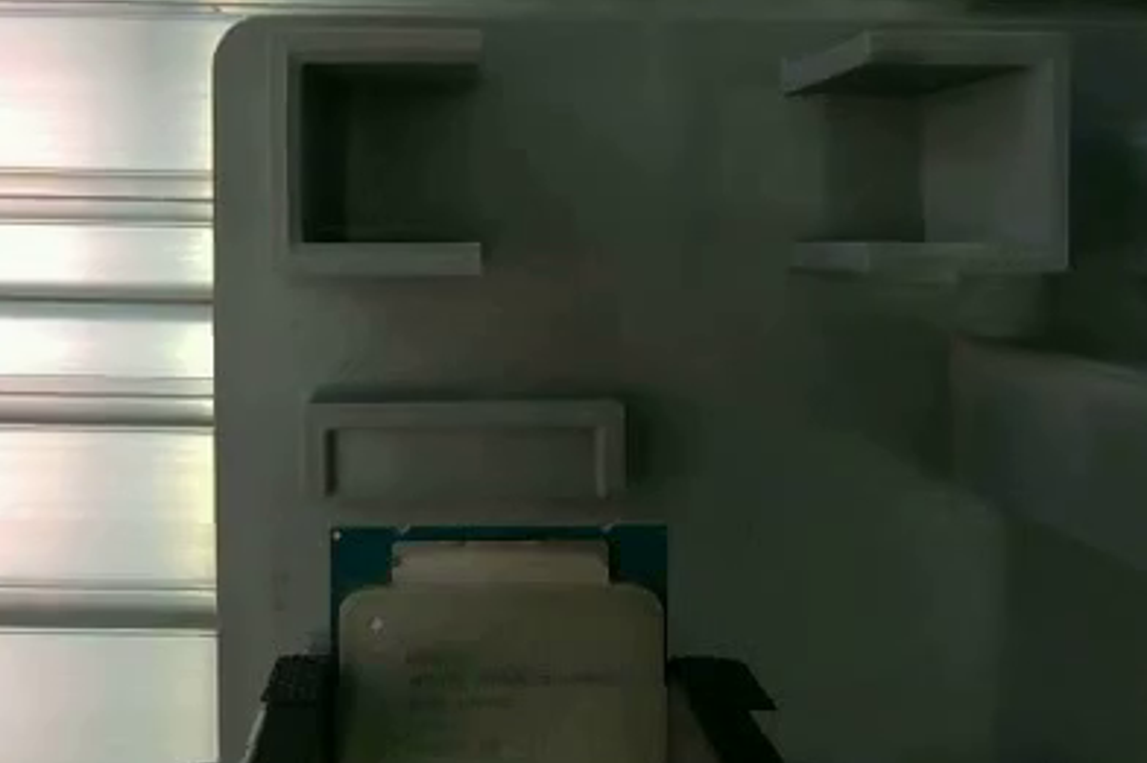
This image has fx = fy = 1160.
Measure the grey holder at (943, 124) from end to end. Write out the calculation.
Physical size ~ 3.9 cm
Edges: (926, 30), (926, 276)
Size in pixels = 276 - 30 = 246 px
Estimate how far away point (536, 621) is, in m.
0.150
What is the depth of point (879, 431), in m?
0.222
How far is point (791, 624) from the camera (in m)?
0.222
